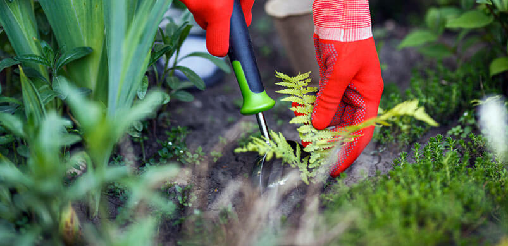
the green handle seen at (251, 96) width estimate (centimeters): 4.6
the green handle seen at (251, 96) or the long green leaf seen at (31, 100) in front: long green leaf
